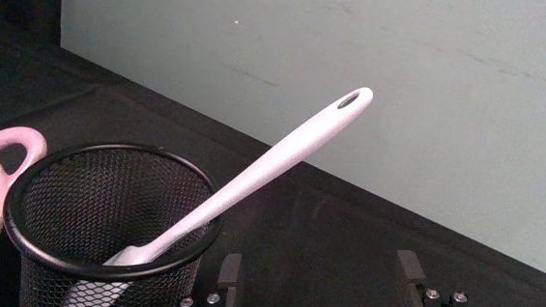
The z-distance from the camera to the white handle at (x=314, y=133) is 0.159 m.
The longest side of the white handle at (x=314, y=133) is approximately 0.128 m.
